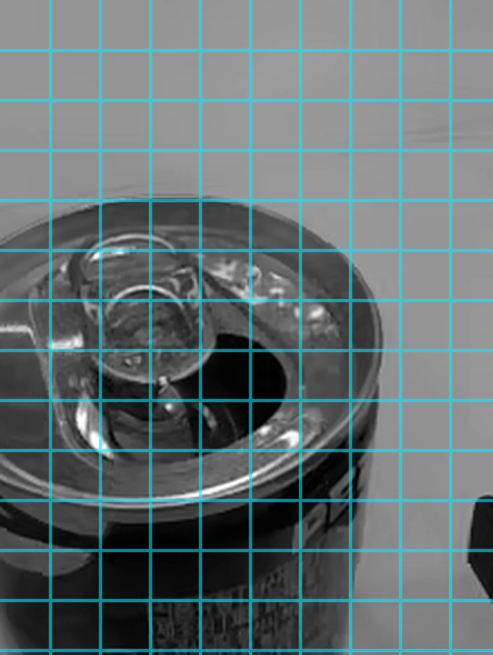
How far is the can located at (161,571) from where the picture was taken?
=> 0.088 metres.
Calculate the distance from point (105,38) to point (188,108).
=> 0.085 metres.
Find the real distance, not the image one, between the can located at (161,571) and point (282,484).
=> 0.015 metres.
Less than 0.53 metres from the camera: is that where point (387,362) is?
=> Yes.
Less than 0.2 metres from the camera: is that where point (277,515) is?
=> Yes.
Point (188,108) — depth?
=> 0.358 metres.
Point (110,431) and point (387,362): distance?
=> 0.162 metres.
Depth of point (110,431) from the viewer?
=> 0.093 metres.
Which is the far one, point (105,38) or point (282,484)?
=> Point (105,38).
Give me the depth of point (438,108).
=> 0.356 metres.
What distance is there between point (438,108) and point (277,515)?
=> 0.297 metres.
